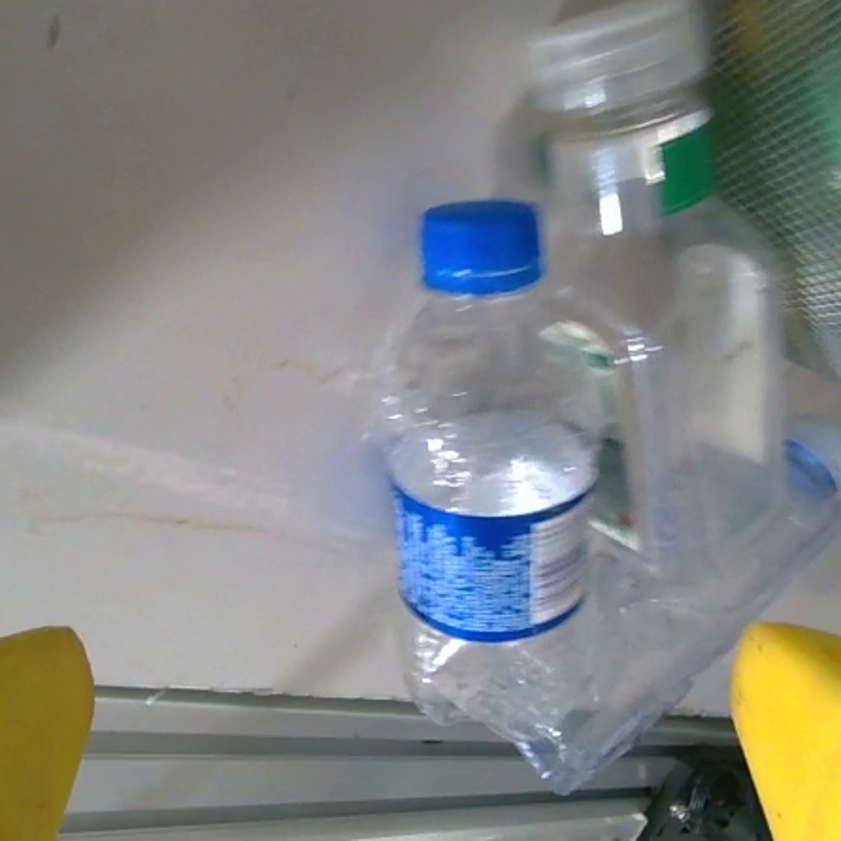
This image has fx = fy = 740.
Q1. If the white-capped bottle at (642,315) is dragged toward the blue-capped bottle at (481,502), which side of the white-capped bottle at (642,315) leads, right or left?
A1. left

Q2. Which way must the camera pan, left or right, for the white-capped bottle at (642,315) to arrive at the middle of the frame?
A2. right

